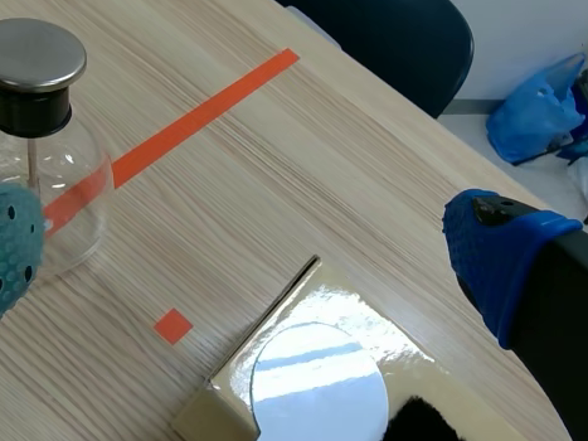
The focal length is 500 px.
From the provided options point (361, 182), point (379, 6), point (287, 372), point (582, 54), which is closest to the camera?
point (287, 372)

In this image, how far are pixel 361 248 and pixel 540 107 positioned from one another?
1.54 meters

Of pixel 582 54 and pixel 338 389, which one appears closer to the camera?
pixel 338 389

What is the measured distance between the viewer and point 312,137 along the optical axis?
48.1 centimetres

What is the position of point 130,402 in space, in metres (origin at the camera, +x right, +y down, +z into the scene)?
(-0.100, 0.110, 0.303)

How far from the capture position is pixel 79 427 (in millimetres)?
287

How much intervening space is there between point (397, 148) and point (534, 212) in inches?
17.28

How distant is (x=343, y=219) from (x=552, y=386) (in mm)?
356

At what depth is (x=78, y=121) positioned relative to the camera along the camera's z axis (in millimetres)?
285

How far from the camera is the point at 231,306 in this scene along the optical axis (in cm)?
35.9

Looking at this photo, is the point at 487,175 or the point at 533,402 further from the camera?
the point at 487,175

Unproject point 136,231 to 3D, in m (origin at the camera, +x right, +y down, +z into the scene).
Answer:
(-0.116, 0.008, 0.363)

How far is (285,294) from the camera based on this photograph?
0.26 m

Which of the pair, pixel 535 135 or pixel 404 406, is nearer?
pixel 404 406

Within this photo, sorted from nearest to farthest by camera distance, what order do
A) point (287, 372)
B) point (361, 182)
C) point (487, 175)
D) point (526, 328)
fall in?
point (526, 328) < point (287, 372) < point (361, 182) < point (487, 175)

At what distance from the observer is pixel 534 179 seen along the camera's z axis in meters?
1.82

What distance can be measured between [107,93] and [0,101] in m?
0.21

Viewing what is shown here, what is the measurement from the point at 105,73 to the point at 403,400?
0.36m

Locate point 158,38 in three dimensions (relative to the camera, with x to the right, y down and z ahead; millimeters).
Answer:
(-136, -182, 481)

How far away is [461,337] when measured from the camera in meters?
0.42

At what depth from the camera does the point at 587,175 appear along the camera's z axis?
178.6cm

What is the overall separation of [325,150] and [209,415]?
0.973 feet

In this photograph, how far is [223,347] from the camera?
34.1 centimetres
